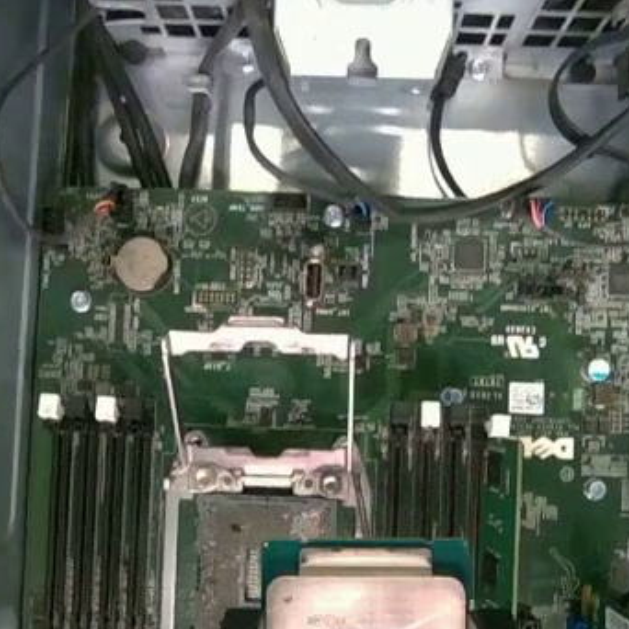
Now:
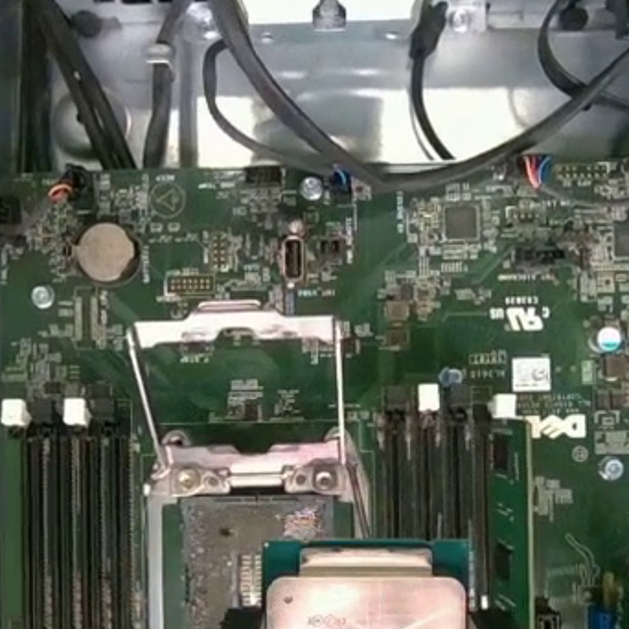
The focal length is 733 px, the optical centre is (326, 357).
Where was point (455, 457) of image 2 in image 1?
[452, 470]
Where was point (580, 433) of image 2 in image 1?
[568, 454]
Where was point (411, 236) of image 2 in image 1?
[422, 265]
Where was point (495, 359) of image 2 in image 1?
[494, 382]
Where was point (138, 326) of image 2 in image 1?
[172, 335]
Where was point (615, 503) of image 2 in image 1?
[596, 521]
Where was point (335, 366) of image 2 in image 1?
[347, 380]
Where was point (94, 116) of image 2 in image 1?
[136, 137]
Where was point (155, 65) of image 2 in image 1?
[195, 94]
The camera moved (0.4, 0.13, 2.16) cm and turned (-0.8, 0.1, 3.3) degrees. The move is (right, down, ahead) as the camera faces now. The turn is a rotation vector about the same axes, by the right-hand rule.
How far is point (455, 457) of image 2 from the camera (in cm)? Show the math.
Same point in image 1: (452, 470)
Lens distortion: small
Corrected for the turn = (452, 470) rotated by (0.8, -0.1, -3.3) degrees = (456, 452)
Disparity in y = 452 - 457 = -5 px, too small to triangulate
Estimated depth ≈ 24.5 cm
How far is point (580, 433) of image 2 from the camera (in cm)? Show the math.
Same point in image 1: (568, 454)
Lens distortion: small
Corrected for the turn = (568, 454) rotated by (0.8, -0.1, -3.3) degrees = (571, 430)
Disparity in x = 571 - 580 = -9 px, too small to triangulate
Estimated depth ≈ 24.9 cm
